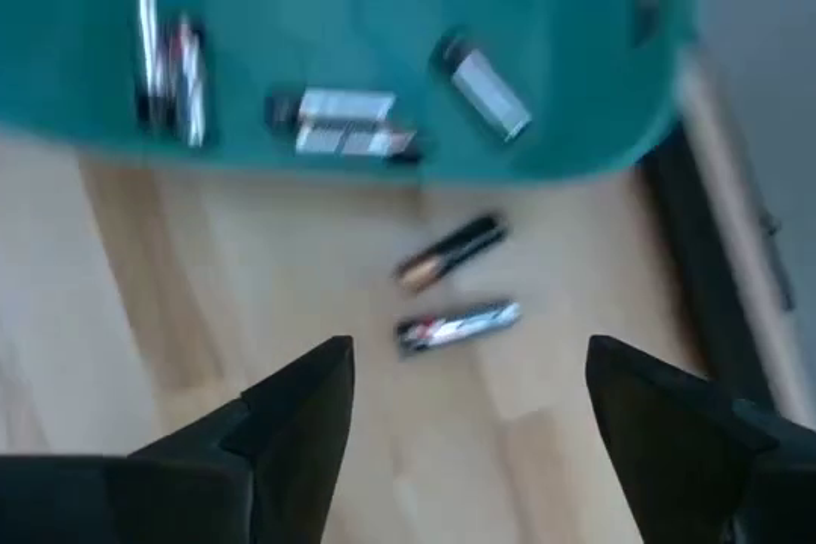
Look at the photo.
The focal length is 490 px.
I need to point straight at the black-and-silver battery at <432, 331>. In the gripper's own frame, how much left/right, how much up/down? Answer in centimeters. 0.7 centimeters to the left; 3.5 centimeters down
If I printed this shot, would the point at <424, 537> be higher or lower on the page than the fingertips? lower
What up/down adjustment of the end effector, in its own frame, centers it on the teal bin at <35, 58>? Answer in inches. 2.6 inches up
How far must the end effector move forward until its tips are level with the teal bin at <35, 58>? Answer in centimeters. ~7.9 centimeters
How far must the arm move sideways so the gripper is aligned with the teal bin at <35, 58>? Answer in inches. 5.5 inches to the left
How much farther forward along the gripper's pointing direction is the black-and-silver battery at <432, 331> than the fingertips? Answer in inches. ~3.1 inches
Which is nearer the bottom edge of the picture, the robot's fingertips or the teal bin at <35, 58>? the robot's fingertips
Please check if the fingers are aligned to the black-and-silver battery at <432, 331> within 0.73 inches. no
